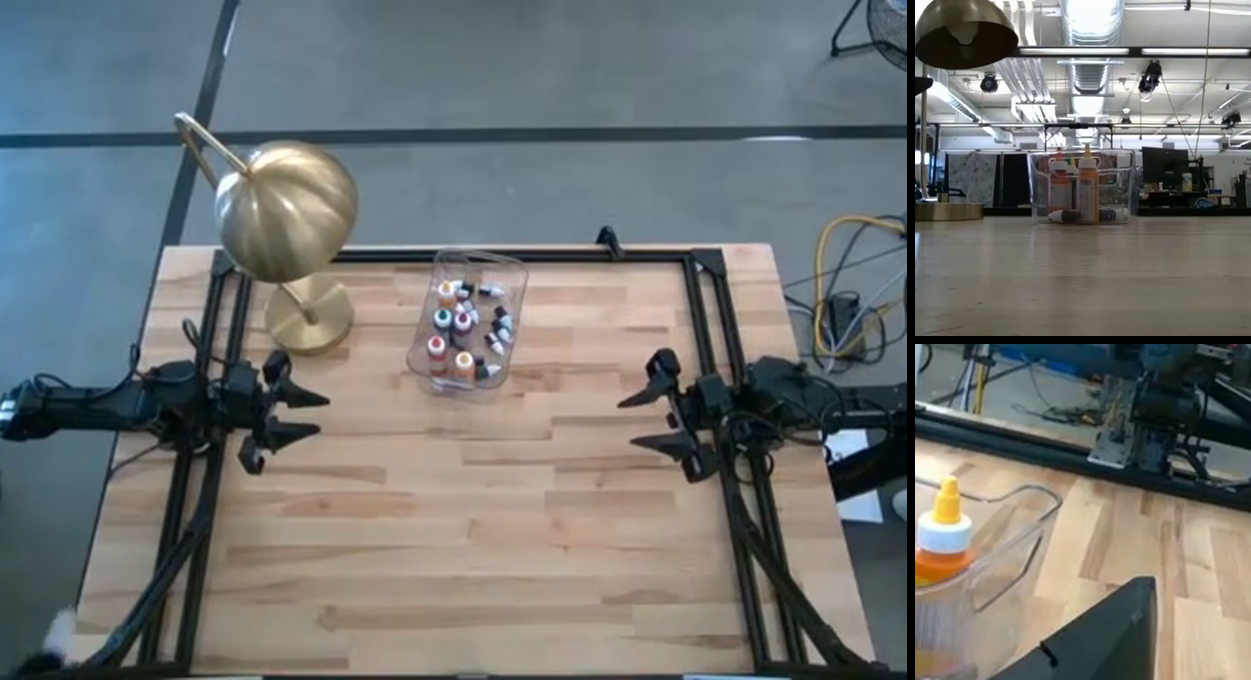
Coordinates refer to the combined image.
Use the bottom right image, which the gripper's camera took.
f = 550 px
Depth to point (931, 363), please.
361.6 cm
How far from the camera would you say point (1061, 452) is?
63.7 cm
How much more depth does point (1177, 479) have than point (1123, 620)?
53.5 cm
